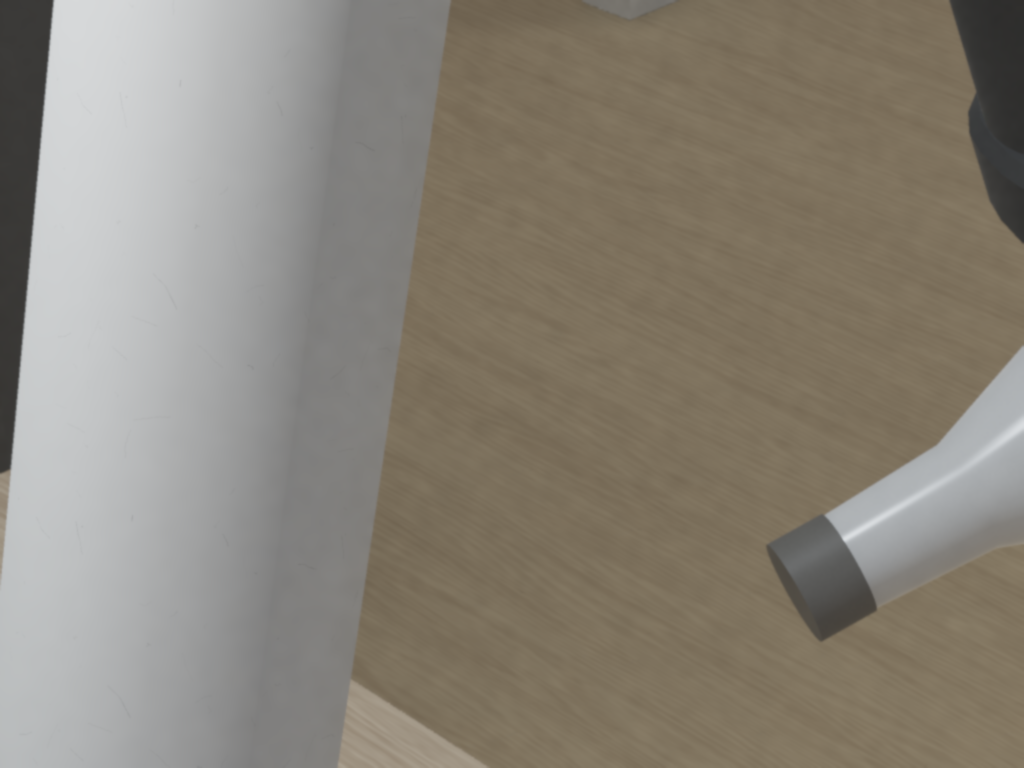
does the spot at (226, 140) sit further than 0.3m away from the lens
yes
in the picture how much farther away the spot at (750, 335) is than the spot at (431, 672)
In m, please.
0.51m
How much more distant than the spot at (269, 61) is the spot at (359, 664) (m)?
2.11m
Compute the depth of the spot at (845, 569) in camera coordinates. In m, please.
0.78m
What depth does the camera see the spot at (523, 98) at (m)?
3.67m
